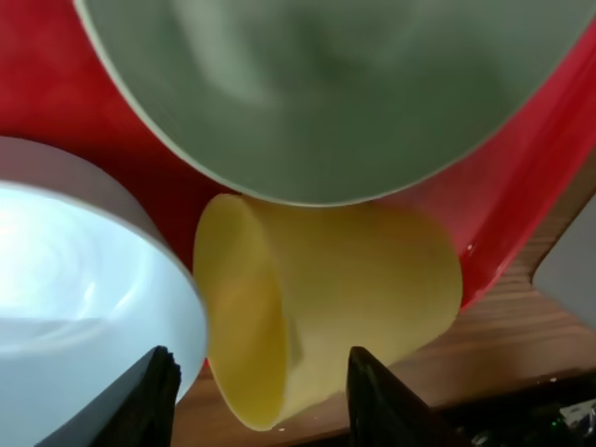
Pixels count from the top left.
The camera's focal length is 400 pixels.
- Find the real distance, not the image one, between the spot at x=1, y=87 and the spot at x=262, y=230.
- 82 mm
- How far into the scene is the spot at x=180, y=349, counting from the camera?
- 131 mm
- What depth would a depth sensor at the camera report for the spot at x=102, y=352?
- 154 mm
